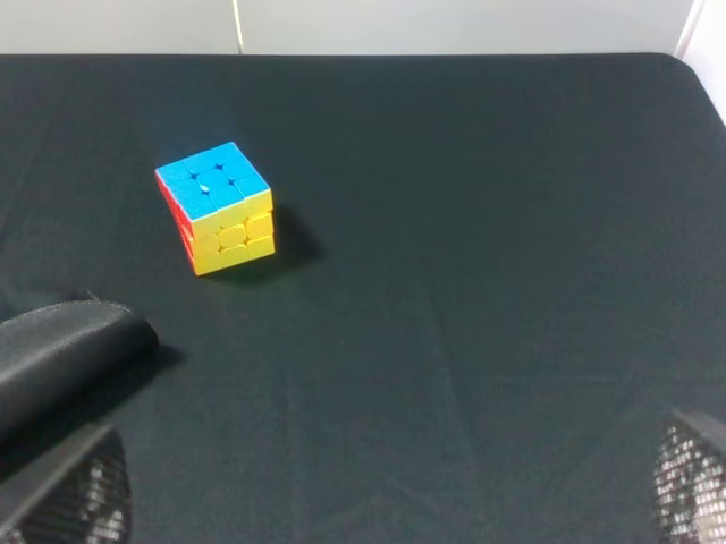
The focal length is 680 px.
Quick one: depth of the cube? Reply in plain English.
42.6 cm or so.
